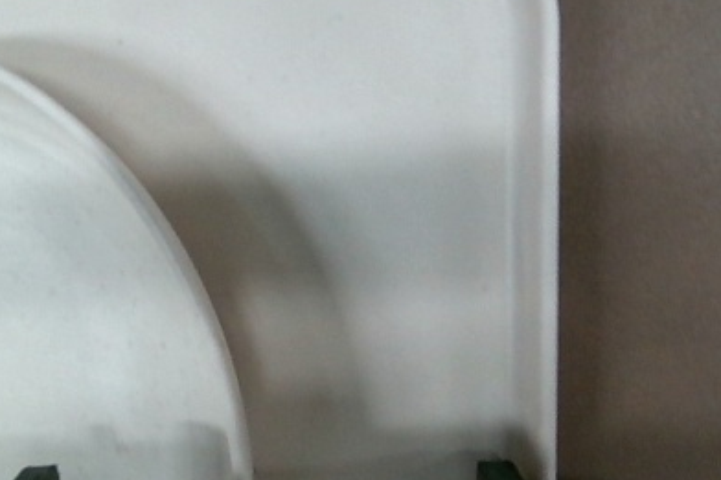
- If we want the gripper farther from the tray at (315, 54), do we nudge it right or left?
A) left
B) right
- A
- To move toward the tray at (315, 54), should the gripper go up or down in the image?
A) up
B) down
- A
